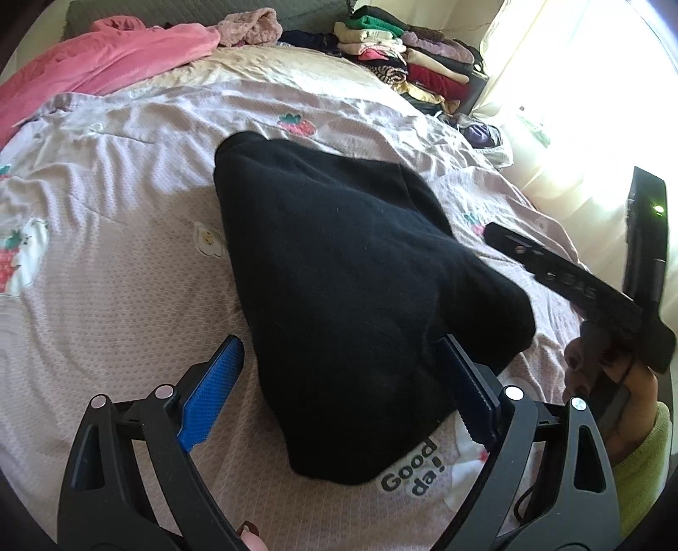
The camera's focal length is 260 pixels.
The offset in depth of point (421, 304) relative to point (168, 394) is 6.4 cm.
The actual distance between point (421, 304) and point (140, 142) is close to 33.6 cm.
Measured from the camera, point (494, 143) is 121.8 cm away.
